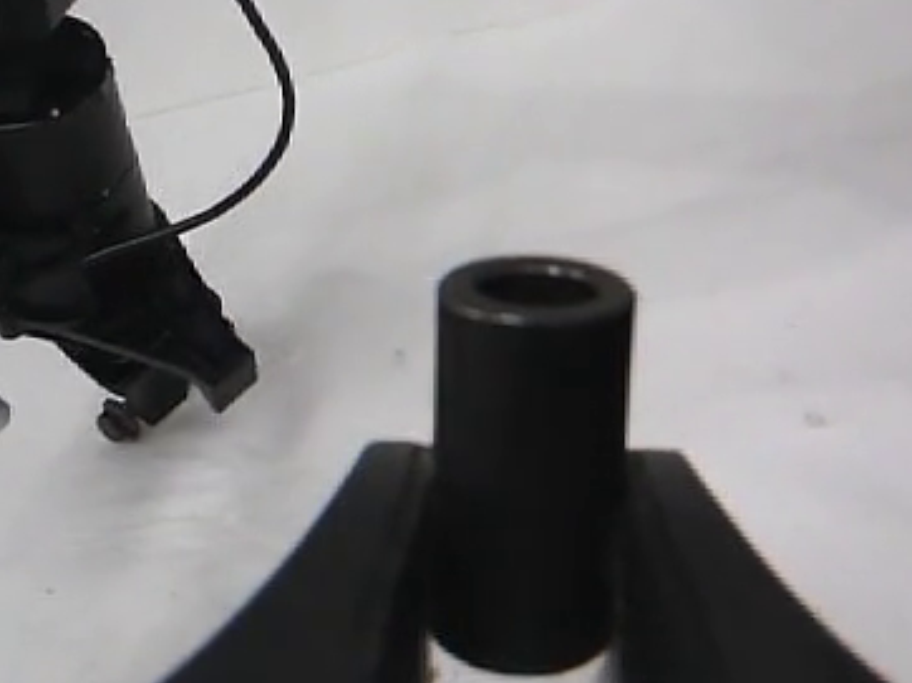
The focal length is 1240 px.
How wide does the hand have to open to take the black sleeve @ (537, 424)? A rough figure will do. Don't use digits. two centimetres
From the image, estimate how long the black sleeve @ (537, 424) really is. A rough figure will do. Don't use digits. four centimetres
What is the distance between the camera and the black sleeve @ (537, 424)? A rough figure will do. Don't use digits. ten centimetres
